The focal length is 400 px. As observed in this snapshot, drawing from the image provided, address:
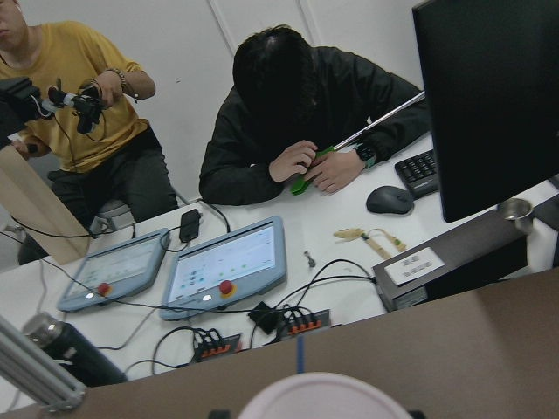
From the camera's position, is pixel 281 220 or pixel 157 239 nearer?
pixel 281 220

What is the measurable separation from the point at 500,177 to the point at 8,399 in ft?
3.55

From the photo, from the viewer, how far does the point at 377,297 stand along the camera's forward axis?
0.72 metres

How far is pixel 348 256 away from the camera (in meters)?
0.83

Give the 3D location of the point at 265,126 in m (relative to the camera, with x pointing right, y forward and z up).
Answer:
(-0.041, 1.076, 0.219)

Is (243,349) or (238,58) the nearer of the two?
(243,349)

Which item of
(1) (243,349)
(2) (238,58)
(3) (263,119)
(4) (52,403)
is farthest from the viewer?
(3) (263,119)

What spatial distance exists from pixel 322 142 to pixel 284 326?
61.6 centimetres

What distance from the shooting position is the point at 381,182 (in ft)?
3.19

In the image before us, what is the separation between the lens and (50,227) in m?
1.23

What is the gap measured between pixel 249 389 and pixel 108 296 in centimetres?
60.0

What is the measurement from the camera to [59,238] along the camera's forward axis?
4.106ft

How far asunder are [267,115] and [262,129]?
0.10m

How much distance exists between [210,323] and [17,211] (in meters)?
0.77

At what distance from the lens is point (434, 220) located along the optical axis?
807 millimetres

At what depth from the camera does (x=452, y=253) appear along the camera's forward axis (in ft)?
2.10

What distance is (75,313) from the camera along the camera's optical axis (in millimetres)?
1060

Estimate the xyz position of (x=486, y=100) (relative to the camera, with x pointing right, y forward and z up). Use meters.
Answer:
(0.250, 0.491, 0.131)

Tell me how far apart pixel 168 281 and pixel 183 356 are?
0.700 feet

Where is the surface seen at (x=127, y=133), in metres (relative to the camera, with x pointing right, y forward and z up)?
(-0.600, 1.587, 0.295)

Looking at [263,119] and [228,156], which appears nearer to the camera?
[263,119]

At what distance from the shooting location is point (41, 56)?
1.43 metres

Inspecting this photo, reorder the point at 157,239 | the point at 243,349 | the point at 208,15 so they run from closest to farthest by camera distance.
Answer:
the point at 243,349 → the point at 157,239 → the point at 208,15
